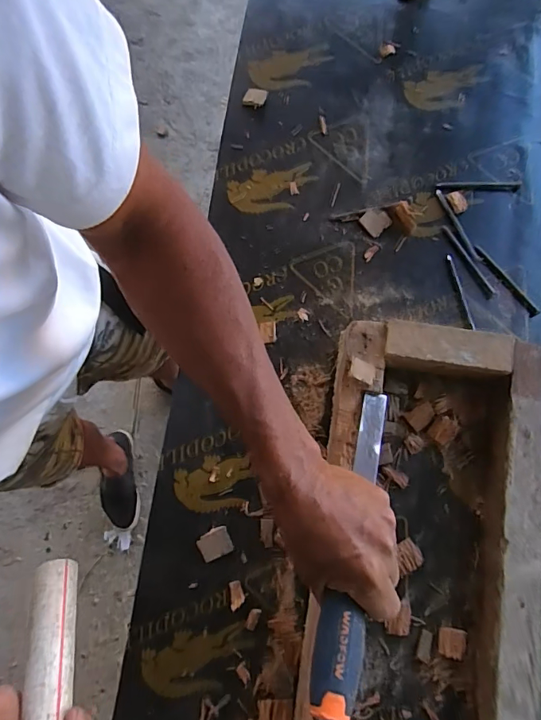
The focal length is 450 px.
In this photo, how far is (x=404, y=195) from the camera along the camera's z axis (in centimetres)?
53.8

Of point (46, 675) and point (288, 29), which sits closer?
point (46, 675)

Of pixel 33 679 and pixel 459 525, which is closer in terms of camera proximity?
pixel 33 679

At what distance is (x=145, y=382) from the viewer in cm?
128.4

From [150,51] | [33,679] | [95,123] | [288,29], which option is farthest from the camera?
[150,51]

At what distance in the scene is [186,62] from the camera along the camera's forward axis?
58.95 inches

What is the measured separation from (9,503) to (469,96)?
1393 millimetres

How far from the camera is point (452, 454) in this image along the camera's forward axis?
0.461 metres

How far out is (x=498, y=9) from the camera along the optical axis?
1.926 feet

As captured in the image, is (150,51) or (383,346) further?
(150,51)

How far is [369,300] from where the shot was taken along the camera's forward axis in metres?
0.510

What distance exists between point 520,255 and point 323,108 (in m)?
0.300

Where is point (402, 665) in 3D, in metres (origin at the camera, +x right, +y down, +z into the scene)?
(0.126, 0.292, 0.427)

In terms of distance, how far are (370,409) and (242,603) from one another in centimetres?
22.8

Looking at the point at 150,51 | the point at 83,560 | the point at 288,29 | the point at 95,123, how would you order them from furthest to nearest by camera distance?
the point at 150,51 → the point at 83,560 → the point at 288,29 → the point at 95,123

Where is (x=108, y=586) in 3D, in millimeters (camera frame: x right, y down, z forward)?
(-439, 614, 1215)

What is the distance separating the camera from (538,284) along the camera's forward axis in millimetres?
520

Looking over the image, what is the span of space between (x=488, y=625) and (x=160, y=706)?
31.7 cm

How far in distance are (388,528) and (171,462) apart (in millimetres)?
238

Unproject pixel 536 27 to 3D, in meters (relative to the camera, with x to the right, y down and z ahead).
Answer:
(0.346, -0.433, 0.583)

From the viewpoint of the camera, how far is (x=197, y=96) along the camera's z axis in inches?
57.42

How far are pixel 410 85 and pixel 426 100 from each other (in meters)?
0.027

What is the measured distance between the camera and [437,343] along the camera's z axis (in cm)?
43.6
